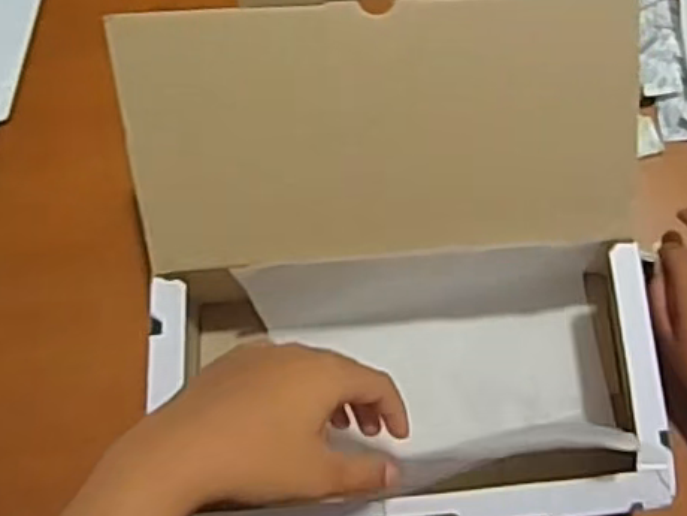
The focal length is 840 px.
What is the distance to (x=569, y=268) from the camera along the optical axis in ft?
1.85

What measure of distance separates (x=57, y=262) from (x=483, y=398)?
1.039ft

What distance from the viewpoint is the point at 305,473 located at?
0.39 meters

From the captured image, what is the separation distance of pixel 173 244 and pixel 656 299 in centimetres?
30.0

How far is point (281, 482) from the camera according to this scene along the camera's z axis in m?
0.39

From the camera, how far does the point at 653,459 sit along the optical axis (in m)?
0.45

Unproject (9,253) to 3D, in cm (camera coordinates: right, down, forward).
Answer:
(-22.8, -0.5, 63.1)

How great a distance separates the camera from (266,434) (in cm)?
38.6

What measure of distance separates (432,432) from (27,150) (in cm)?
35.4

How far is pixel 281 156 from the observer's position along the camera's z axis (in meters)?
0.49

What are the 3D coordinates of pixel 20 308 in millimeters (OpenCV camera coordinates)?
(-220, 33, 630)

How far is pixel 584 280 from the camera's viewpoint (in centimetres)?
56.2

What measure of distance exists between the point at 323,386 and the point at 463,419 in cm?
18.6

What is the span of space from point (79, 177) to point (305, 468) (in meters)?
0.35

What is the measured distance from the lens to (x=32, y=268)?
63.4 centimetres

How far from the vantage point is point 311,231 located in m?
0.51

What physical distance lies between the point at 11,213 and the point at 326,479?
0.35 metres

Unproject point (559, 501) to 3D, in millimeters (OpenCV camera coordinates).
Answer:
(115, 128, 445)
